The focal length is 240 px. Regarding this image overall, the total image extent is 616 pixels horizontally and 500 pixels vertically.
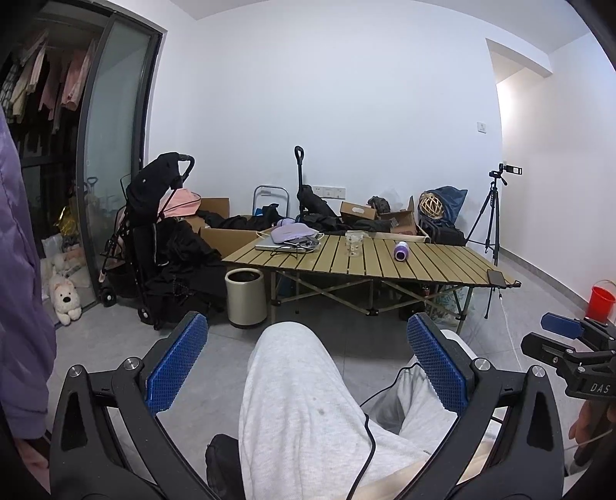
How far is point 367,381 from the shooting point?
844 mm

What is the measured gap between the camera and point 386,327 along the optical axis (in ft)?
3.98

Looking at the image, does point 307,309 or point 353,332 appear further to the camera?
point 307,309

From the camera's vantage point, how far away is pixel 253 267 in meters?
0.81

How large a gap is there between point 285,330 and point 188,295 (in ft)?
2.67

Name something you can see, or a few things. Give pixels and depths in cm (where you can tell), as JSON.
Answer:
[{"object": "phone", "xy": [496, 277], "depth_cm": 66.4}, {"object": "lilac cloth", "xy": [291, 232], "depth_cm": 104.5}, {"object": "purple bottle", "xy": [400, 251], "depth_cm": 88.0}, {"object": "clear glass cup", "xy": [353, 242]}, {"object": "slatted bench", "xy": [443, 265], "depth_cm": 82.0}, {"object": "cream bin", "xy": [246, 296], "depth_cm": 112.6}]

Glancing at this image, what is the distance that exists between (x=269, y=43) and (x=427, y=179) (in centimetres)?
174.2

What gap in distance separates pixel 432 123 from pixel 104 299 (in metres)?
2.69

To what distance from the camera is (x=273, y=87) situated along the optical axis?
1.58 m

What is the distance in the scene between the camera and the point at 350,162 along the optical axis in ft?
5.42

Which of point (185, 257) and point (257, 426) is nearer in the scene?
point (257, 426)

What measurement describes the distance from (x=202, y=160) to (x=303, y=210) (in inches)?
40.85

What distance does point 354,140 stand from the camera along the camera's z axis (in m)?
1.61

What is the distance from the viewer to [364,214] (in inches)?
53.53

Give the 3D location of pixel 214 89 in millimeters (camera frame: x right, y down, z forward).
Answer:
(-800, -1367, 1631)

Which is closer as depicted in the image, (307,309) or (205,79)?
(307,309)

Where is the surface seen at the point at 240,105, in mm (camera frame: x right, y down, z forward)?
(-538, -1157, 1653)

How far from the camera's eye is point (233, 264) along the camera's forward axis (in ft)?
2.73
